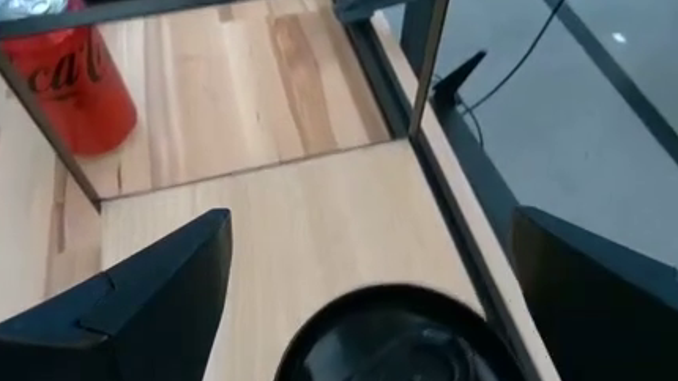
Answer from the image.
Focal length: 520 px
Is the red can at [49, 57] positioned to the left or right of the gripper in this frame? Left.
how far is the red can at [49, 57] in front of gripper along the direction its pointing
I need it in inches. Approx. 8.1 inches.
